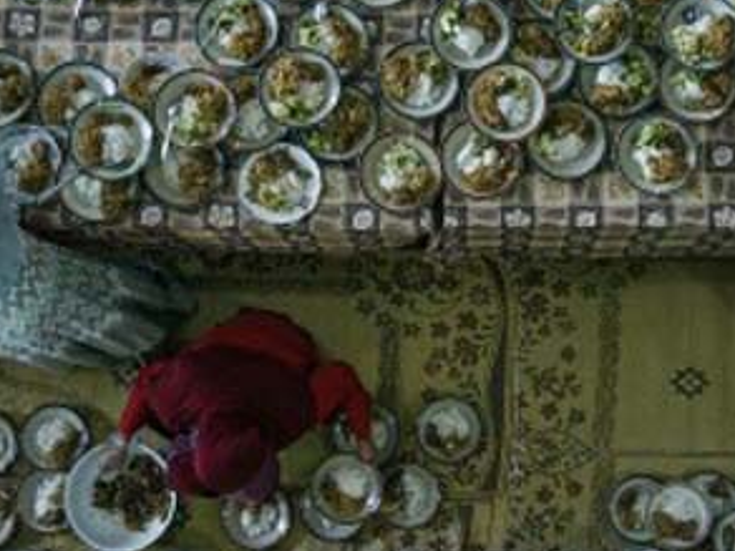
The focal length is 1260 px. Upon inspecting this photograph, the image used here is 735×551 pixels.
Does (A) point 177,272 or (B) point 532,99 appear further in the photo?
(A) point 177,272

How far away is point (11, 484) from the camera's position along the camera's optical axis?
4263 mm

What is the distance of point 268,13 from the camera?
3.70m

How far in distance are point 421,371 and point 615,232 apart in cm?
104

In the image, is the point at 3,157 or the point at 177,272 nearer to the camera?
the point at 3,157

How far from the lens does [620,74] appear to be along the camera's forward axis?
11.7ft

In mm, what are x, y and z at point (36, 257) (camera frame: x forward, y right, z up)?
(3481, -879, 48)

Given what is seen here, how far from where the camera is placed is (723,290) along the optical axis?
4.31m

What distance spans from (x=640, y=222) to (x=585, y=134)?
30 centimetres

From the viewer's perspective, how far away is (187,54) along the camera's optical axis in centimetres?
372

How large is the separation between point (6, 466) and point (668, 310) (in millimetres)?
2266

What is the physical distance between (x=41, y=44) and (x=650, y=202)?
5.94 feet

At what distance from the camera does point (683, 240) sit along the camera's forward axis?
3664 millimetres

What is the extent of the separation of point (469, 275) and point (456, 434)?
1.86 ft

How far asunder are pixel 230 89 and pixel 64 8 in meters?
0.56

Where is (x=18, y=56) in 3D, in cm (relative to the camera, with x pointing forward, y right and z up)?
(373, -99, 63)

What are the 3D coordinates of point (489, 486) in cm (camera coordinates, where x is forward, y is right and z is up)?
(422, 41, -71)

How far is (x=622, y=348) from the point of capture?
430 cm

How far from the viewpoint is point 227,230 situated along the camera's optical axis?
3.61m

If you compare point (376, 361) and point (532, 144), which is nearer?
point (532, 144)

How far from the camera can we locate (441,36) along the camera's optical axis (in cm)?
364
